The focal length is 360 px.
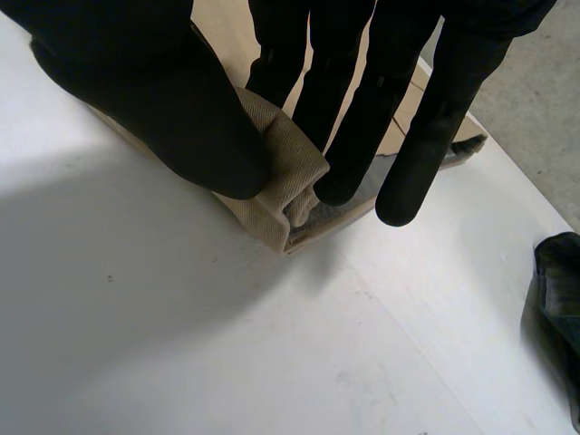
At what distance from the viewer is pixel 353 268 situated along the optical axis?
17.9cm

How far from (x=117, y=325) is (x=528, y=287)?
0.324 meters

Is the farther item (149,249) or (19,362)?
(149,249)

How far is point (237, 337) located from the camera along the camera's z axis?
0.122 metres

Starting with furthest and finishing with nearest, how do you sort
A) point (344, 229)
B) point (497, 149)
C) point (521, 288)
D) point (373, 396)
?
point (497, 149) → point (521, 288) → point (344, 229) → point (373, 396)

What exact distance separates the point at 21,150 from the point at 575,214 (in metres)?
0.712

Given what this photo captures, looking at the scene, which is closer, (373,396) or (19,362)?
(19,362)

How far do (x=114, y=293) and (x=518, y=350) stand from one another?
24.8 centimetres

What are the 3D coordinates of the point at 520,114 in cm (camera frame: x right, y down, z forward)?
(37.4, -16.0, 56.6)

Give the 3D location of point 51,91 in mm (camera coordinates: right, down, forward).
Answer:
(-87, -46, 131)

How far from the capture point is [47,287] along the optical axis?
97 mm

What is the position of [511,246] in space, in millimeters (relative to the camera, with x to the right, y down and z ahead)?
(211, 30, 333)

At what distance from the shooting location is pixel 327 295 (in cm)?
15.8

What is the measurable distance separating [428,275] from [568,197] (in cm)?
50.9

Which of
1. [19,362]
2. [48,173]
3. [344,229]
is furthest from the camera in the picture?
[344,229]

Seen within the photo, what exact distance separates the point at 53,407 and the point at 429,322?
0.559ft

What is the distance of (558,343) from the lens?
0.894ft

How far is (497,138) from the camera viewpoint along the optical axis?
59.4 centimetres

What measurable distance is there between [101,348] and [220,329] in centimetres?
3.7

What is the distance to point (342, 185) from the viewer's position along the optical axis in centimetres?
13.0

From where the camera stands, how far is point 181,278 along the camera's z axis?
4.80 inches

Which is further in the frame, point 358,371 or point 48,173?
point 358,371

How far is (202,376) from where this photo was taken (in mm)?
108
